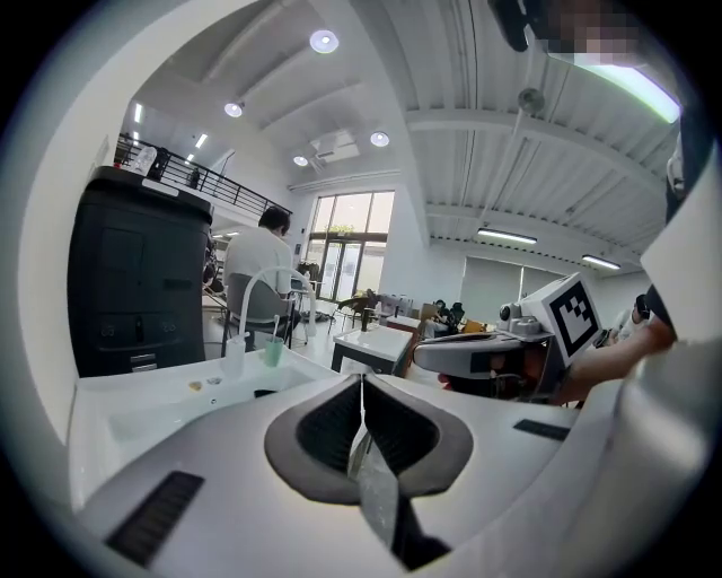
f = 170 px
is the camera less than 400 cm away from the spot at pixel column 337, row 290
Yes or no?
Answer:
No
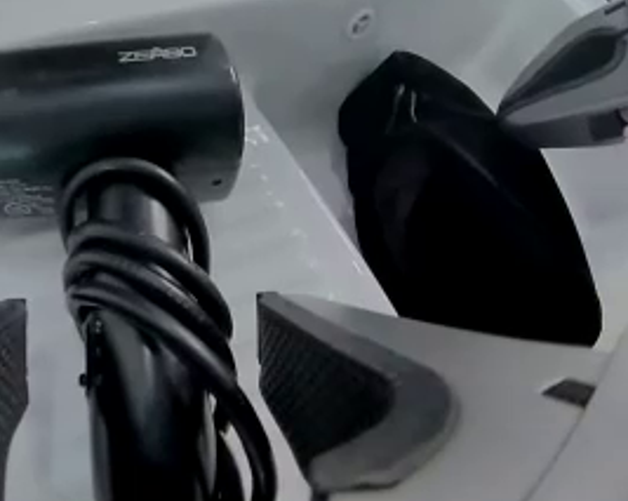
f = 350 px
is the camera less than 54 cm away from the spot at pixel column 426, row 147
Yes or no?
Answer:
Yes
